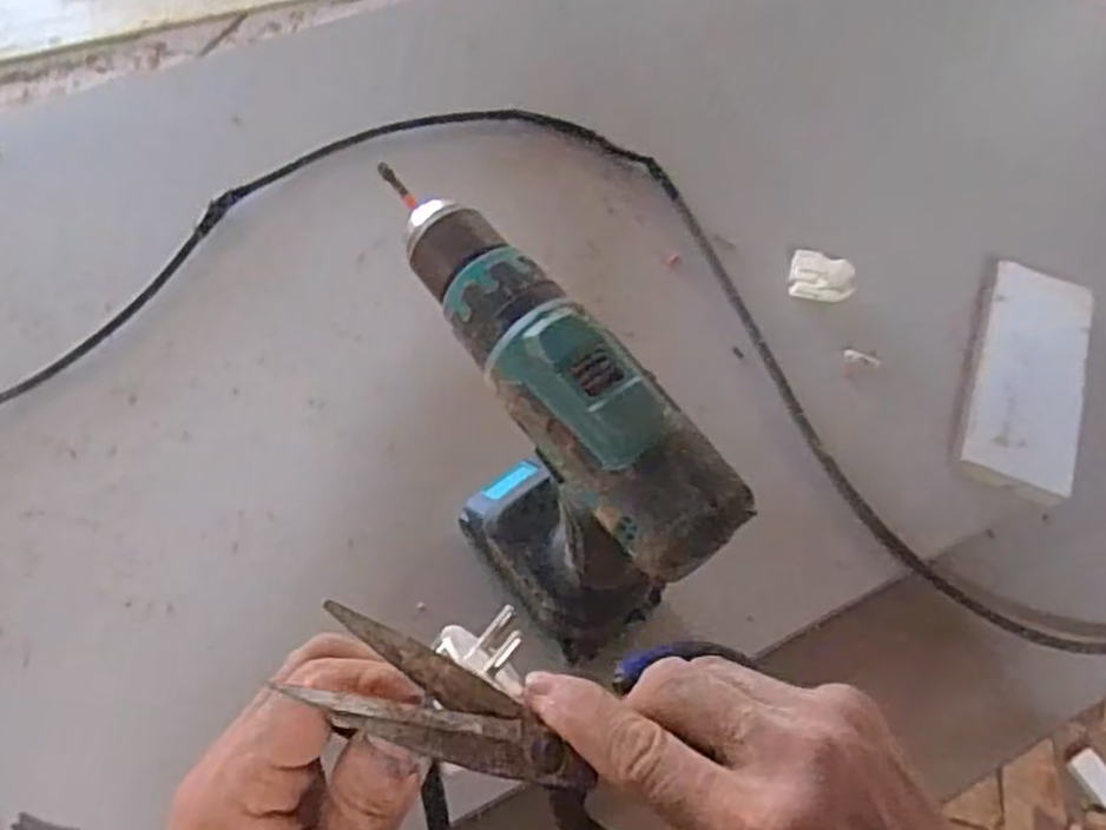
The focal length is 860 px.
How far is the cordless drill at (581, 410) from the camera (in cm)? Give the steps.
Endpoints: (379, 164), (709, 558)
Actual size ≈ 25.3 cm
Size in pixels = sqrt((709 - 379)^2 + (558 - 164)^2) = 514 px
Depth = focal length * actual size / size in pixels = 860 * 25.3 / 514 = 42.3 cm
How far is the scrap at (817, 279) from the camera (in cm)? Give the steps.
Endpoints: (787, 275), (855, 274)
Actual size ≈ 4.9 cm
Size in pixels = sqrt((855 - 787)^2 + (275 - 274)^2) = 68 px
Depth = focal length * actual size / size in pixels = 860 * 4.9 / 68 = 62.0 cm
